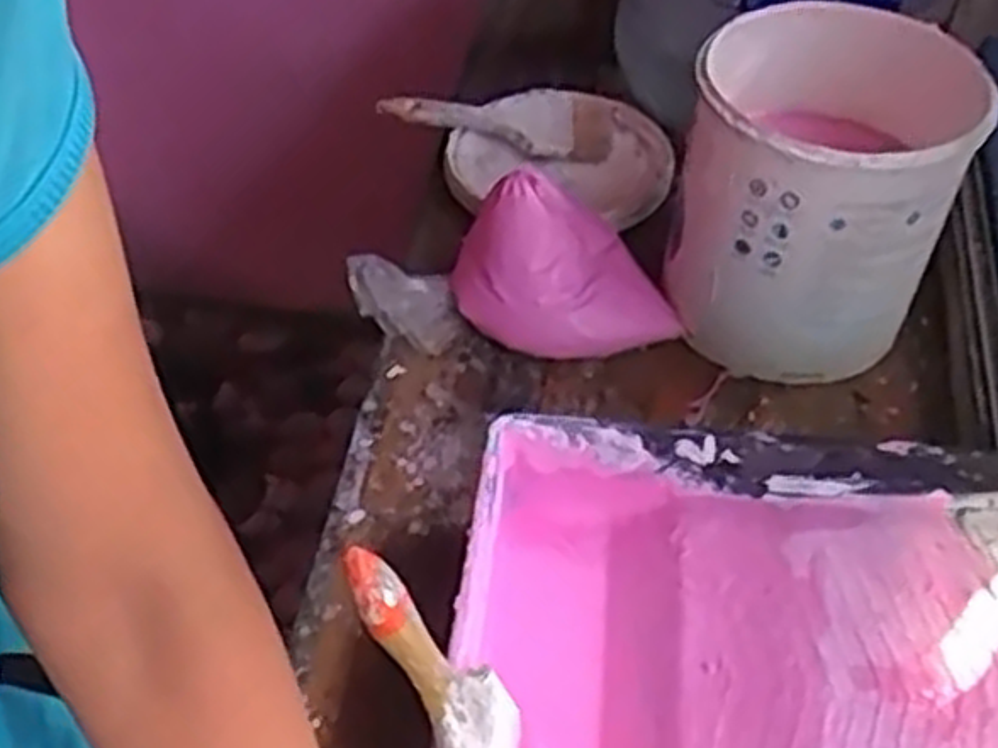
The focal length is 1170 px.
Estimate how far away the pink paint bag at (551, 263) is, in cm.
81.2
